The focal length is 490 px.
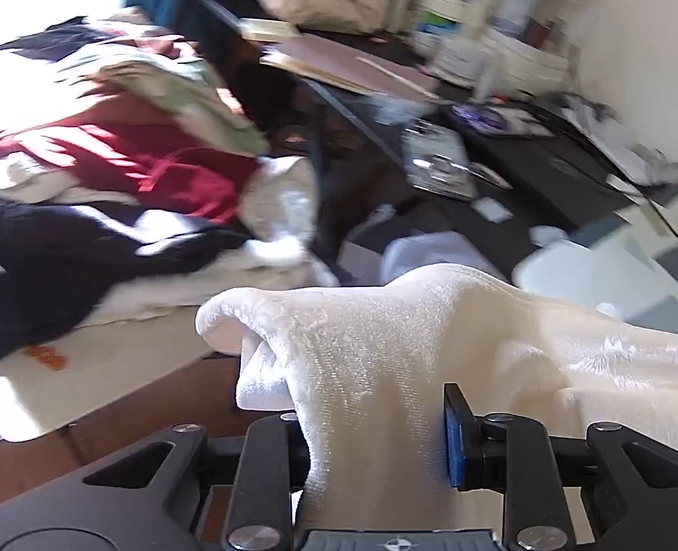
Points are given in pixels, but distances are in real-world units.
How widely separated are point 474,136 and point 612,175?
26.7 cm

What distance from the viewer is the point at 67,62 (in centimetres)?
67.8

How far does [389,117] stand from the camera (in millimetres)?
622

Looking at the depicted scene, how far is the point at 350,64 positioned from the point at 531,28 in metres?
0.371

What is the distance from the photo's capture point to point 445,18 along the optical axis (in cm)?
84.6

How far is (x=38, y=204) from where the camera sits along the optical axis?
0.431m

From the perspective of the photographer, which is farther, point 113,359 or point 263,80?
point 263,80

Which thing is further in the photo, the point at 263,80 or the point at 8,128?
the point at 263,80

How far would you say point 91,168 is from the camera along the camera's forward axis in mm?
516

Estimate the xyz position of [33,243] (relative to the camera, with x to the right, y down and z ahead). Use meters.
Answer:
(-0.297, -0.031, 0.410)

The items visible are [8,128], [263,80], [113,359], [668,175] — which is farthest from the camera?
[263,80]

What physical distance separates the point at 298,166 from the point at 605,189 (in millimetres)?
476

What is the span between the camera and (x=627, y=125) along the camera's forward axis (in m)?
0.842

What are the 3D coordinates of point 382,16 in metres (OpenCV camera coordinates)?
(0.075, -0.519, 0.889)

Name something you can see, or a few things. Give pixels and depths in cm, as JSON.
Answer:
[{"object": "cluttered black desk", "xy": [526, 140], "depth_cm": 68.2}]

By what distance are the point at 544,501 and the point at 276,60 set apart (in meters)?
0.724

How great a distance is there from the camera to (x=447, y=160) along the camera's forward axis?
1.913 ft

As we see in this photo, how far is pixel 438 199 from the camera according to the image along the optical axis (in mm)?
535
